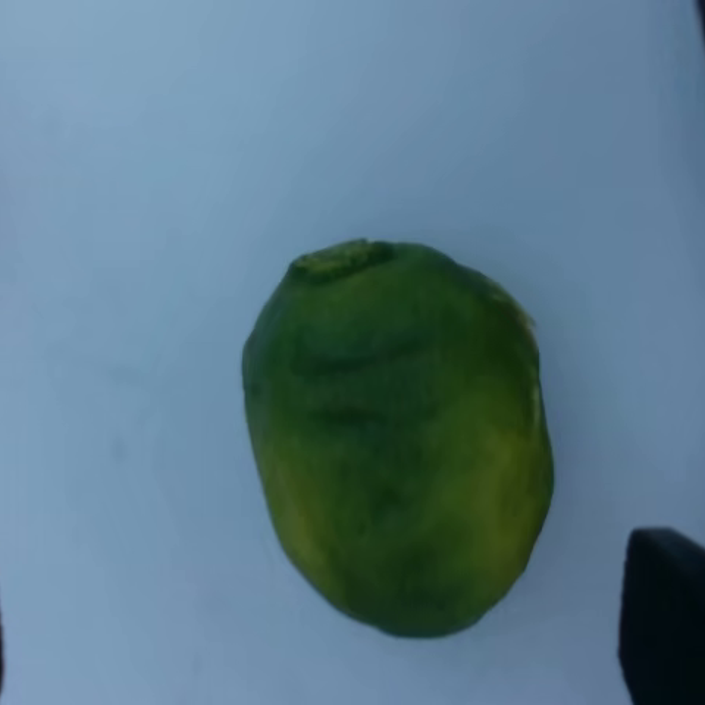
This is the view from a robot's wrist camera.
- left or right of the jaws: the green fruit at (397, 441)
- Right
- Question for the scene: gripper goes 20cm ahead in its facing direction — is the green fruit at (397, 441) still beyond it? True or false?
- False
